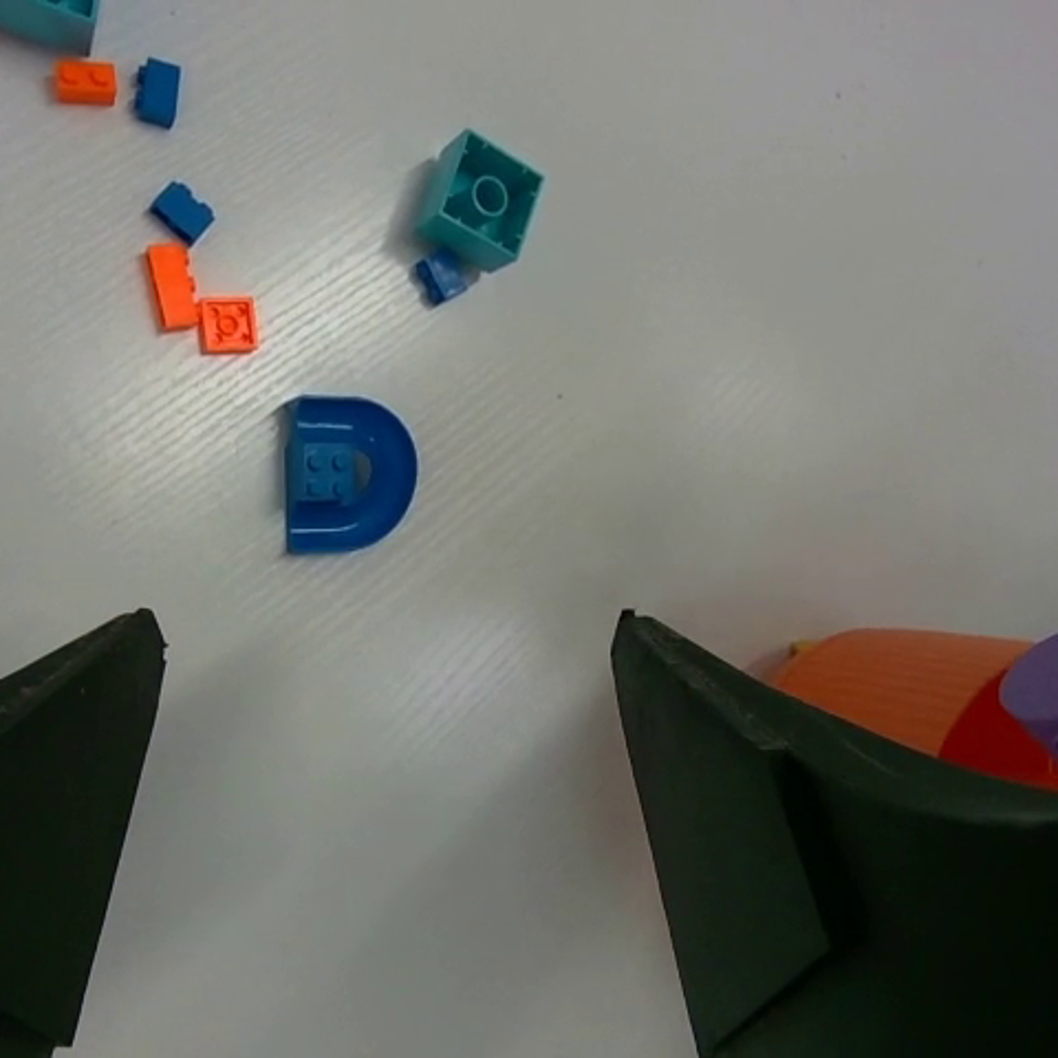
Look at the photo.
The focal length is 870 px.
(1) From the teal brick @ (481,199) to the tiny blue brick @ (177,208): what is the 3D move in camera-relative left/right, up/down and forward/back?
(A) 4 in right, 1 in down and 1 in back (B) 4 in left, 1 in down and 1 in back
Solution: B
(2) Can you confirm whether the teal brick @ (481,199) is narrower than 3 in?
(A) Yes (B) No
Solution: A
